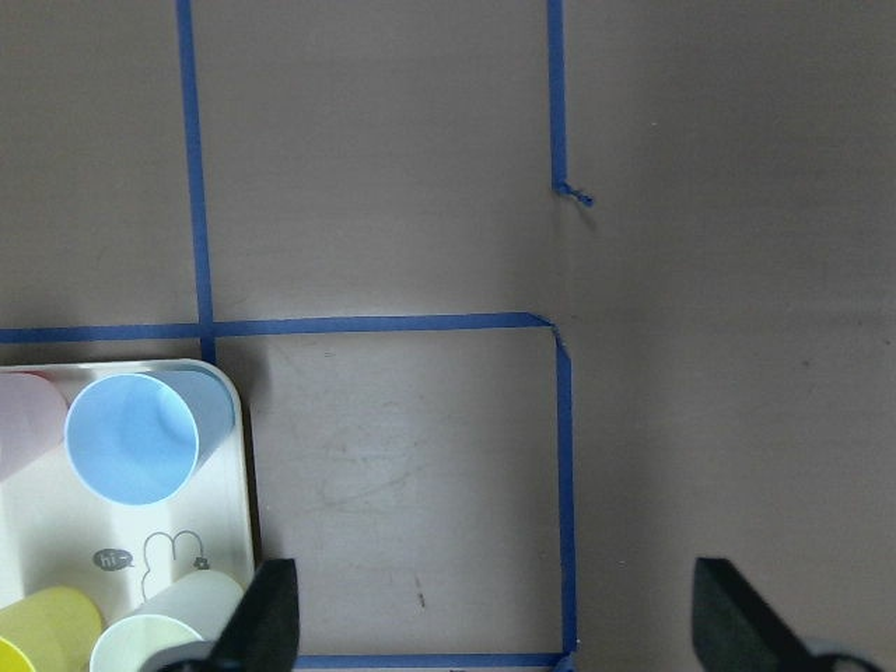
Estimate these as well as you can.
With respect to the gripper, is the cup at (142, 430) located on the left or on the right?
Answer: left
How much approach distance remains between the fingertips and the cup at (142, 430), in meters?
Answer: approximately 0.261 metres
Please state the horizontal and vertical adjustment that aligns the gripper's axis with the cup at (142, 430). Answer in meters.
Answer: left: 0.217 metres / down: 0.033 metres
